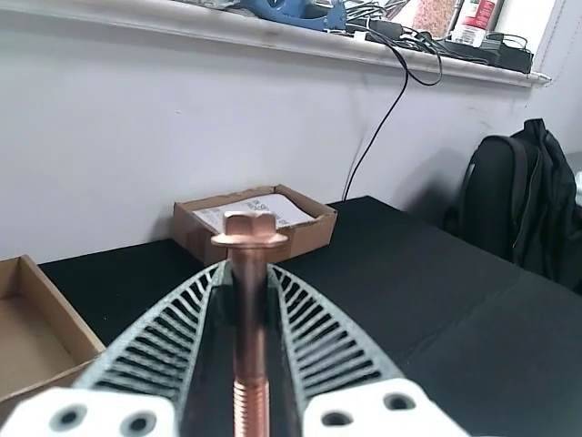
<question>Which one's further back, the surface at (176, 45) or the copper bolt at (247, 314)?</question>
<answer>I think the surface at (176, 45).</answer>
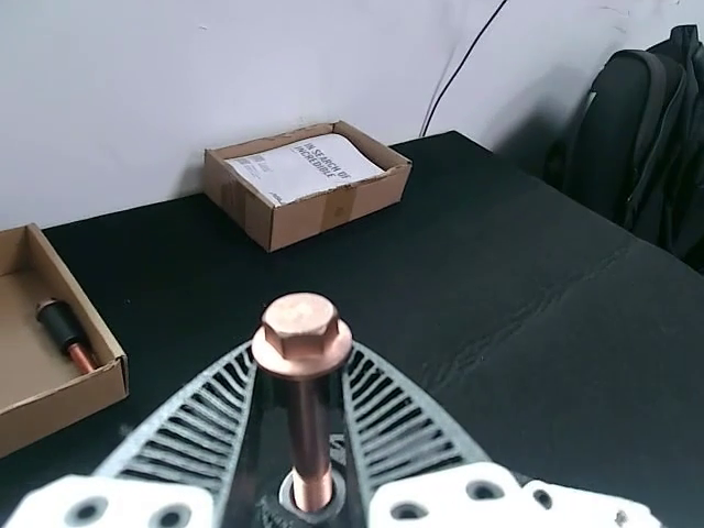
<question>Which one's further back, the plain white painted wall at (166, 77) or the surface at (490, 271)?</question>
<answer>I think the surface at (490, 271).</answer>
